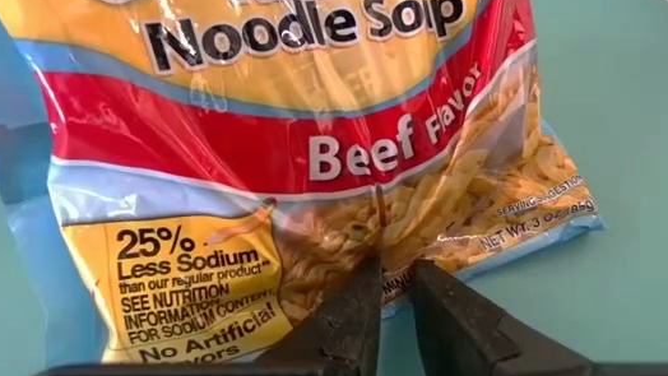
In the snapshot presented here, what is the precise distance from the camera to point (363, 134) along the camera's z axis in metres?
0.092

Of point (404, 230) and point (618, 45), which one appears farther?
point (618, 45)

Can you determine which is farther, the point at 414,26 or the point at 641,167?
the point at 641,167

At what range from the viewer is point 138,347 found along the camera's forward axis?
0.277ft

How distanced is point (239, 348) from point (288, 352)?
34 mm

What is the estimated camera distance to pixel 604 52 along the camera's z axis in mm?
131

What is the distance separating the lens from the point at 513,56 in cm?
9.9

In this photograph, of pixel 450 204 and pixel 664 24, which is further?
pixel 664 24

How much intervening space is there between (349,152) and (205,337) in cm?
5.0

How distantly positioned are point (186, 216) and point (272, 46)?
0.127 ft

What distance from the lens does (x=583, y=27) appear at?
0.445 ft

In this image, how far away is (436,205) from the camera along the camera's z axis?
0.099 metres

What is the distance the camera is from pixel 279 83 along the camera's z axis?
0.088 metres

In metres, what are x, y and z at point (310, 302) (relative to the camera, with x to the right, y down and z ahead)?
(-0.005, 0.026, 0.094)

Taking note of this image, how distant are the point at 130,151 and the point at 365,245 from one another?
0.175 feet

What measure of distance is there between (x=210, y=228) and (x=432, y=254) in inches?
2.14

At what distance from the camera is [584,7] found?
0.459 feet

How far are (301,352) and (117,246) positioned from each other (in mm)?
46

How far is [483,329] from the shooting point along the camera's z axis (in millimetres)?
66

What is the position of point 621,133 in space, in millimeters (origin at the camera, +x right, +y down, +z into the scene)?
(87, -17, 119)

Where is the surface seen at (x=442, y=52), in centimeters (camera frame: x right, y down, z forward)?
(2.5, -3.1, 9.6)
